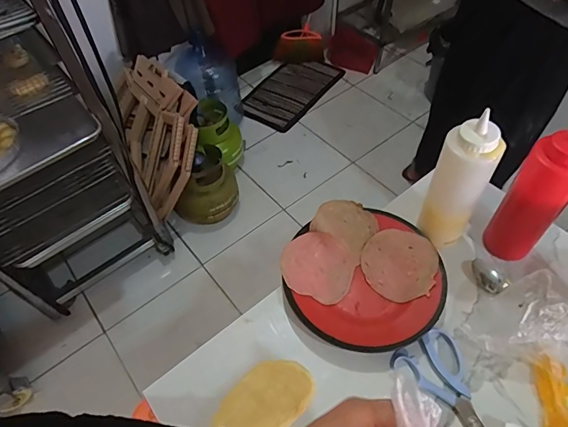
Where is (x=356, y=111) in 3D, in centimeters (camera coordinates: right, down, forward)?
(36.4, -51.2, 203.8)

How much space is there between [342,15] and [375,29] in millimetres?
241

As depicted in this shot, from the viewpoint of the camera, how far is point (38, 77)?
3.543 feet

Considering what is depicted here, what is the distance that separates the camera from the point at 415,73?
212.3 centimetres

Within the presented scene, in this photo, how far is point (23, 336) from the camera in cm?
139.0

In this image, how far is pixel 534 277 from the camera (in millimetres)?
467

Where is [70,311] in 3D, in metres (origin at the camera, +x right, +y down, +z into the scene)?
(-0.768, 0.351, 1.458)

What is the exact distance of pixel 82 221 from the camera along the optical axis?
4.085 ft

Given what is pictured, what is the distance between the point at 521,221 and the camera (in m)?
0.526

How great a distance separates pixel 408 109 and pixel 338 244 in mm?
1650

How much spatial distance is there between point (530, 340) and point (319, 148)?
59.07 inches

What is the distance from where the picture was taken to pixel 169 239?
1.546 meters

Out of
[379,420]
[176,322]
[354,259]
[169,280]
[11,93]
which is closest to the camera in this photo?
[379,420]

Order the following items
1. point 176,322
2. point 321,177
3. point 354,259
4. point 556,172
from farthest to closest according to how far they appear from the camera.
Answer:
point 321,177 > point 176,322 > point 354,259 > point 556,172

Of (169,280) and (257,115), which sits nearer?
(169,280)

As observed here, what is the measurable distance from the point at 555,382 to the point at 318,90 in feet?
6.472

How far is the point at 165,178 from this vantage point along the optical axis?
1.470 meters

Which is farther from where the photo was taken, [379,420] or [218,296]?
[218,296]

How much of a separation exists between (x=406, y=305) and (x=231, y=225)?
4.061ft

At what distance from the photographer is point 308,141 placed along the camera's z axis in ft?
6.308

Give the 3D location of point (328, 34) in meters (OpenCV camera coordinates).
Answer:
(0.253, -1.024, 2.319)

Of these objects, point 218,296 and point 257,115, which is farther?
point 257,115

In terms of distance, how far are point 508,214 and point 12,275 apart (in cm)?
131.2
